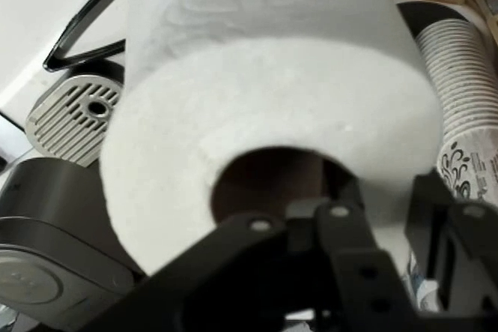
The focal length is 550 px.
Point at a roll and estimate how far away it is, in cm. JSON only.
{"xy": [269, 85], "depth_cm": 13.7}
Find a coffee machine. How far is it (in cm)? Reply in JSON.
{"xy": [37, 258], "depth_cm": 54.2}
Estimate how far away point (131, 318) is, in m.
0.09
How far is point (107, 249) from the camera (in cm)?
59.5
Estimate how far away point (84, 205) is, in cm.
60.2
